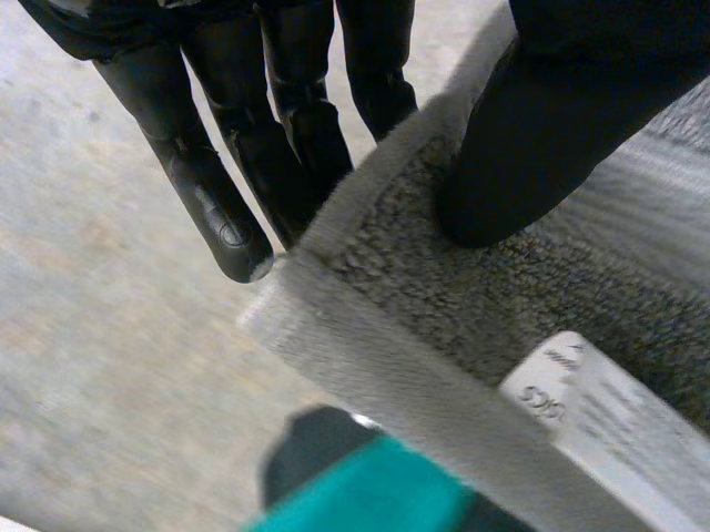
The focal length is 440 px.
line length pixel (226, 356) to the teal cloth seen at (366, 488)	0.36 m
line length pixel (272, 497) to pixel (66, 146)	0.46 m
line length pixel (149, 185) to pixel (2, 272)	0.19 m
line length pixel (37, 143) to pixel (32, 120)	0.03 m
the teal cloth seen at (366, 488) z-depth	0.25 m
